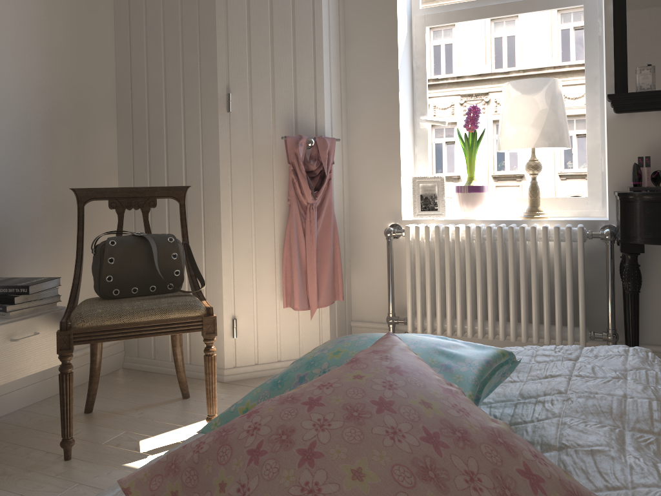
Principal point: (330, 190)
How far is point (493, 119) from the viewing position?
2.96 m

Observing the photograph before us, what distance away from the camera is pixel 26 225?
7.77 ft

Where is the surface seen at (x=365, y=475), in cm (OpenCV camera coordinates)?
(3, 23, 47)

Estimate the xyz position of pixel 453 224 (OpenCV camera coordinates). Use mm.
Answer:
(593, 163, 2746)

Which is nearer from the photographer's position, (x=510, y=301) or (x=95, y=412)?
(x=95, y=412)

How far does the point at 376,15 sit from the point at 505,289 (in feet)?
4.97

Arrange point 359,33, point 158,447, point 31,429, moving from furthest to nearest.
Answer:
point 359,33
point 31,429
point 158,447

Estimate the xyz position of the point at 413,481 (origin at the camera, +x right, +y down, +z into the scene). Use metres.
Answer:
(0.07, 0.24, 0.47)

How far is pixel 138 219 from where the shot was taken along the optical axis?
2.79 m

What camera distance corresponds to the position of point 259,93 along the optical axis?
8.70 ft

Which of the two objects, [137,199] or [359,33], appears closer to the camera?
[137,199]

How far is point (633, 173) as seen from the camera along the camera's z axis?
93.3 inches

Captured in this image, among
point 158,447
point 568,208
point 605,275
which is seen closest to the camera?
point 158,447

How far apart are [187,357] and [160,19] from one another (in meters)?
1.61

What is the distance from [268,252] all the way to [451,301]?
887mm

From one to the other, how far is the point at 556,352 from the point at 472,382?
412 mm

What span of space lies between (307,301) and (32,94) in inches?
59.1

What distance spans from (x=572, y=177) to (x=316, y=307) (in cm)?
141

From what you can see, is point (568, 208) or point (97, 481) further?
point (568, 208)

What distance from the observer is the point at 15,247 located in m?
2.32

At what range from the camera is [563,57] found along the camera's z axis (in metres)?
2.82

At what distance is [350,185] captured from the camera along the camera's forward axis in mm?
3025

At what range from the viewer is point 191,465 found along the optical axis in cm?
57
